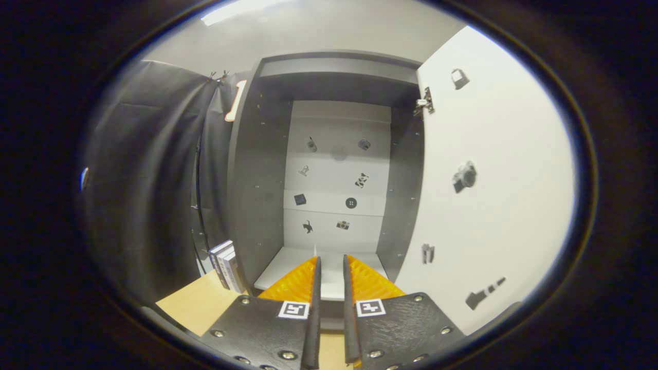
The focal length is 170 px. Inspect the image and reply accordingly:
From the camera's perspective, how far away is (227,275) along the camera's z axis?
0.506 metres

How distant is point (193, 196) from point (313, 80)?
36.06 inches

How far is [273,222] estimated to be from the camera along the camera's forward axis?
46.7cm

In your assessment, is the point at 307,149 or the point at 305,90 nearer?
the point at 305,90

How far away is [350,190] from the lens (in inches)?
21.78

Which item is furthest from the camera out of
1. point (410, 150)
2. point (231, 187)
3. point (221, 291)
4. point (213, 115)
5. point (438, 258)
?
point (213, 115)

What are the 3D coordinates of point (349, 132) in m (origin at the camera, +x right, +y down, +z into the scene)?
(0.056, -0.227, 0.534)

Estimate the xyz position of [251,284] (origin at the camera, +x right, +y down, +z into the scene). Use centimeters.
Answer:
(-18.8, 24.8, 30.1)

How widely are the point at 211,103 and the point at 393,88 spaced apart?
3.365ft

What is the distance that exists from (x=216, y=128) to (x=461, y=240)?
3.666ft

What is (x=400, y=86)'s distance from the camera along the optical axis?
288 millimetres

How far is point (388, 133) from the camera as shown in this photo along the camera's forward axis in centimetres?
52.3

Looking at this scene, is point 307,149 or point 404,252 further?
point 307,149

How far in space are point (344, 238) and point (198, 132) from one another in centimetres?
99.6

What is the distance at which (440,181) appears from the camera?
0.747 ft

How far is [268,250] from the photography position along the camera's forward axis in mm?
428

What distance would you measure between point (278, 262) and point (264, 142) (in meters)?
0.390

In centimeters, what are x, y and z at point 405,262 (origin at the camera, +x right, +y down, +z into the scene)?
(15.5, 17.4, 30.7)

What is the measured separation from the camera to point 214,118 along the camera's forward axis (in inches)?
28.44

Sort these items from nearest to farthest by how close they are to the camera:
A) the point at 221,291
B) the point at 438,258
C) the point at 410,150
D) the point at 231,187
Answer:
1. the point at 438,258
2. the point at 231,187
3. the point at 410,150
4. the point at 221,291

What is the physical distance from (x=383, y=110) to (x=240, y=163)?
49.9 cm

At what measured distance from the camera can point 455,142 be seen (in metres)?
0.182

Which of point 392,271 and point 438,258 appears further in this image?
point 392,271
